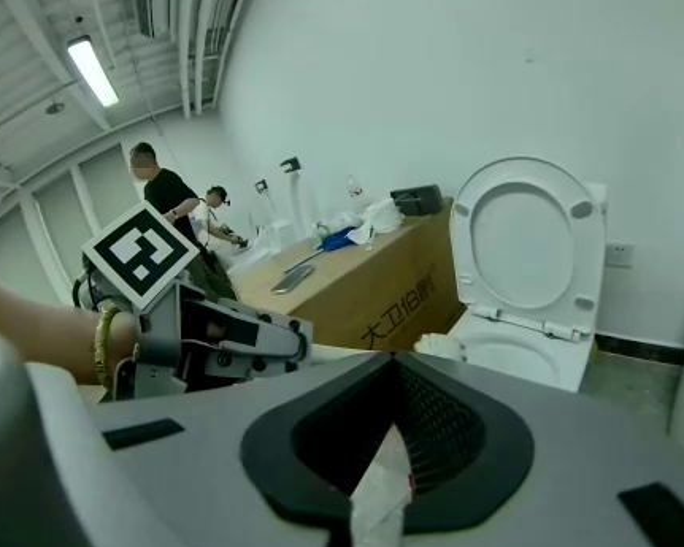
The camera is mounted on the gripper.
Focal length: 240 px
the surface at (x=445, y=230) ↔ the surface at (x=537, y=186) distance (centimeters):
50
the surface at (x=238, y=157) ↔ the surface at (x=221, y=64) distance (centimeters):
131
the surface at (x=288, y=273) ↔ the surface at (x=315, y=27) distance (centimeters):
127
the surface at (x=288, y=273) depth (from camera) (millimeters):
844
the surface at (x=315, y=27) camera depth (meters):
0.89
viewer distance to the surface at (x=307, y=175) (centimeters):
172
